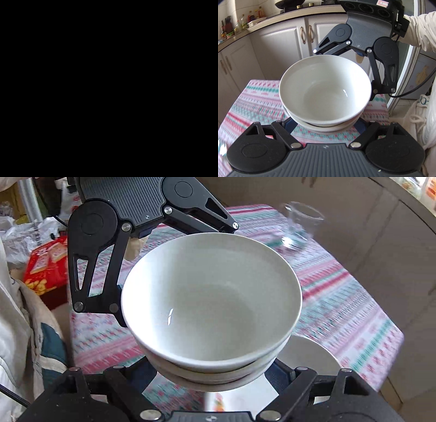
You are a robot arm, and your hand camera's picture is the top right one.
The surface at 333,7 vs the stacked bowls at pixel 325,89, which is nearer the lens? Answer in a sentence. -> The stacked bowls at pixel 325,89 are the nearer one.
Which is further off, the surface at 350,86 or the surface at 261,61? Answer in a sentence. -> The more distant is the surface at 261,61.
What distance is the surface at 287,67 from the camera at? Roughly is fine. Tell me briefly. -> 918 mm from the camera.
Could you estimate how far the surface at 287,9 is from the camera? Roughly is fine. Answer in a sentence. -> Its depth is about 637 mm.
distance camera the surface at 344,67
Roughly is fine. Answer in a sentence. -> It's 151 mm away.
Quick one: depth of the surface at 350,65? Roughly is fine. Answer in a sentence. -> I'd estimate 143 mm.
